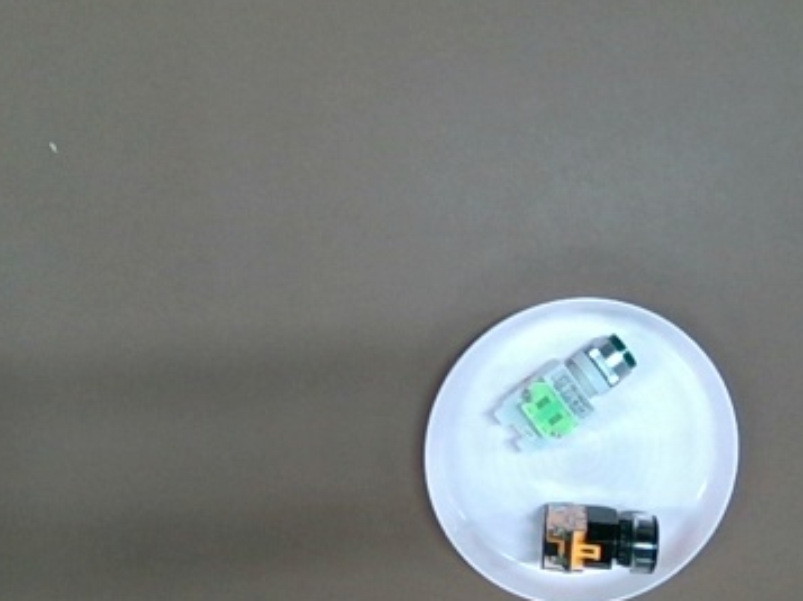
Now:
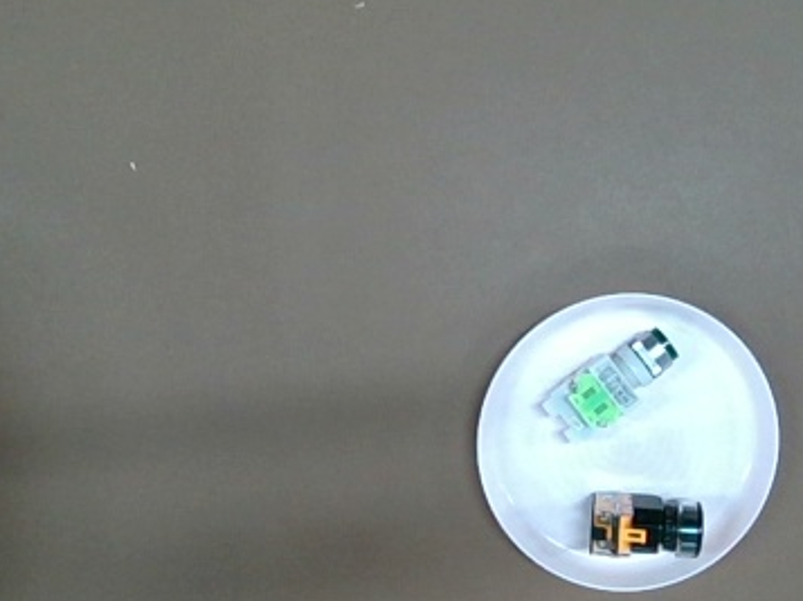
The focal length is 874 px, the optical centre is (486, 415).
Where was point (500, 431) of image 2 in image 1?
[449, 440]
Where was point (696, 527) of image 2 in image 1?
[651, 543]
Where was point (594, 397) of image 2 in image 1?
[549, 407]
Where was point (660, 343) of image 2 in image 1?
[617, 350]
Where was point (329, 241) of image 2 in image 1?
[269, 235]
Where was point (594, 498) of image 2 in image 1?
[547, 510]
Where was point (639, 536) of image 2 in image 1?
[593, 552]
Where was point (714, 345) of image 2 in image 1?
[673, 353]
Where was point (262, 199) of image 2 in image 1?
[195, 187]
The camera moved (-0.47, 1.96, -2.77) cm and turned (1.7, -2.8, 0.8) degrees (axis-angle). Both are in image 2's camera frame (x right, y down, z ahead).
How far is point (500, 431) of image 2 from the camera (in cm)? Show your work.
Match in image 1: (449, 440)
Lens distortion: small
Corrected for the turn = (449, 440) rotated by (-1.7, 2.8, -0.8) degrees = (492, 466)
Shift in y = 466 - 431 = 35 px
Pixels from centre = 466 - 415 = 51 px
Depth = (focal length · move down - pixels from centre · move ahead) / shift = (874 · 1.96 - 51 · (-2.77)) / 35 = (1713.04 - (-141.27)) / 35 = 1854.31 / 35 = 53.0 cm
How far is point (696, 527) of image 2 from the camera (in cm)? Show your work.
Match in image 1: (651, 543)
Lens distortion: small
Corrected for the turn = (651, 543) rotated by (-1.7, 2.8, -0.8) degrees = (699, 568)
Shift in y = 568 - 527 = 41 px
Pixels from centre = 568 - 415 = 153 px
Depth = (focal length · move down - pixels from centre · move ahead) / shift = (874 · 1.96 - 153 · (-2.77)) / 41 = (1713.04 - (-423.81)) / 41 = 2136.85 / 41 = 52.1 cm
